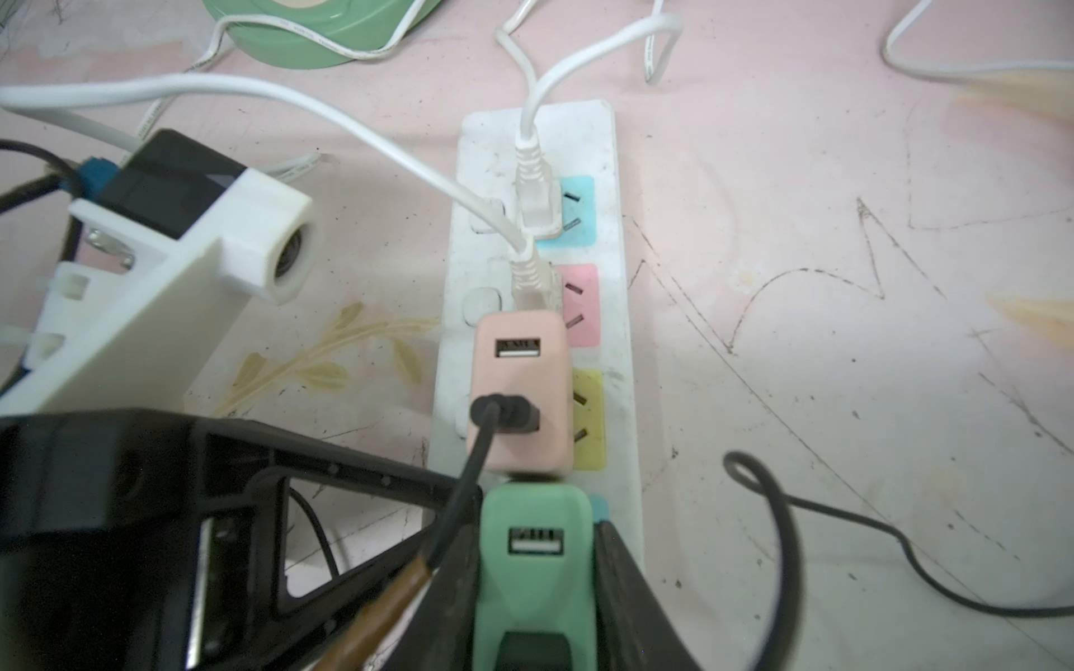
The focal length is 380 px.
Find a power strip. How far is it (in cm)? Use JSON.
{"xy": [576, 127], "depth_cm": 18.8}
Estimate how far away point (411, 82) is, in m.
0.245
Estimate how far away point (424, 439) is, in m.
0.174
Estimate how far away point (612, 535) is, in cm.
8.7
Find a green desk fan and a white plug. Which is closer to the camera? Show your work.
Green desk fan: pixel (359, 24), depth: about 23.8 cm
White plug: pixel (538, 187), depth: about 14.9 cm
Depths: 14.9 < 23.8
Answer: white plug
